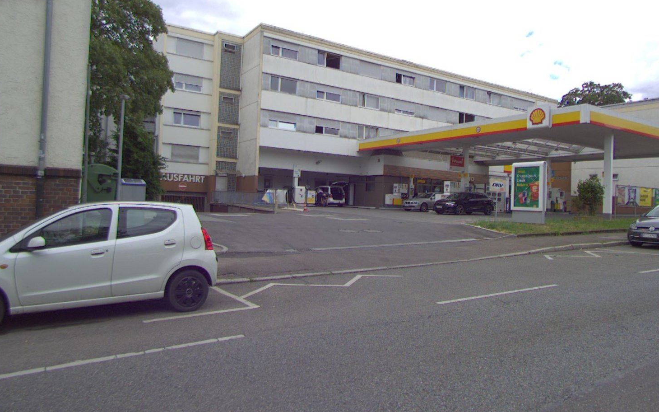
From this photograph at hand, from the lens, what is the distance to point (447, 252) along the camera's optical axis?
12189mm

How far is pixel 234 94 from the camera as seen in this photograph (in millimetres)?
35474

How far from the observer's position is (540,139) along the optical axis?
32.8m

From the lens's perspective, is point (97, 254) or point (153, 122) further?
point (153, 122)

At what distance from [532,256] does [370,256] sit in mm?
4209

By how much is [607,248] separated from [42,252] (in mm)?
14343

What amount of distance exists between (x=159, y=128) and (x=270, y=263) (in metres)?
27.4

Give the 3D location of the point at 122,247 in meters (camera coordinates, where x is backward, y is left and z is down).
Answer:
(-5.49, 2.61, 0.50)

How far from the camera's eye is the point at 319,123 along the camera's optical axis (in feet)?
134

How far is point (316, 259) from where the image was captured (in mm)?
10011

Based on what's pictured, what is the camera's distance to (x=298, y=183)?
3584 cm

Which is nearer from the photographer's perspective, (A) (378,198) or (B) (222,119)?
(B) (222,119)

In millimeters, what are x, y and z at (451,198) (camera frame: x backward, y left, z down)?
(-27618, -7429, -455)

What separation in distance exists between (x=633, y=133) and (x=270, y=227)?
25338 mm

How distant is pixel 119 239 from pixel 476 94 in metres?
46.0

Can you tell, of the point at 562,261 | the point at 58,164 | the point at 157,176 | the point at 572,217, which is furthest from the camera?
the point at 157,176

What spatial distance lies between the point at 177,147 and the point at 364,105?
1600 cm

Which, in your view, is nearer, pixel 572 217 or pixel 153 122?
pixel 572 217

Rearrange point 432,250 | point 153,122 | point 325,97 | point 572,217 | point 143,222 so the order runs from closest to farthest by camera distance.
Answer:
1. point 143,222
2. point 432,250
3. point 572,217
4. point 153,122
5. point 325,97

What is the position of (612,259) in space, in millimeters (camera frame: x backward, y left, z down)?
(-11170, -6820, 1223)

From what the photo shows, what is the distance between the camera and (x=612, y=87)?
58.4m

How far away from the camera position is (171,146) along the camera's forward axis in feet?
111

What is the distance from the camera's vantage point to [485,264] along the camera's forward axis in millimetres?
10152
